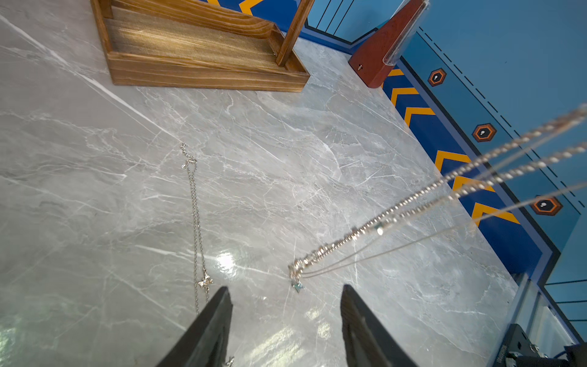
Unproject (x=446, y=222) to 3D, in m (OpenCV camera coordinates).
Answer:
(0.339, 0.084, 0.437)

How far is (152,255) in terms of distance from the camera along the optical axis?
177mm

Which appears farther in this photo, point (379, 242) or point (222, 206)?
point (379, 242)

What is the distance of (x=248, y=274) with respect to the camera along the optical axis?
0.205 metres

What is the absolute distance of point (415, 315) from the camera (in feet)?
0.916

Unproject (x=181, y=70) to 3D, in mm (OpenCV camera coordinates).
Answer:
(-133, -129, 258)

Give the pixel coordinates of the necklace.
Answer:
[356,233]

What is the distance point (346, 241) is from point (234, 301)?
0.536ft

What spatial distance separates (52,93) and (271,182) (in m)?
0.237

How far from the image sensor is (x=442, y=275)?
1.133ft

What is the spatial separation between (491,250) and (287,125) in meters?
0.540

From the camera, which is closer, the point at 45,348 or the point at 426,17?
the point at 45,348

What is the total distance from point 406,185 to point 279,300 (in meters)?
0.363

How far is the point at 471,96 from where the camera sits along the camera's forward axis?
0.548 meters

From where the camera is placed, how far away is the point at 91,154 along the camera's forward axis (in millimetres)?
192

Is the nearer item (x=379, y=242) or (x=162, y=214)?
(x=162, y=214)

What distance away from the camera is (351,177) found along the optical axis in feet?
1.178

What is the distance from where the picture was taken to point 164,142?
231mm
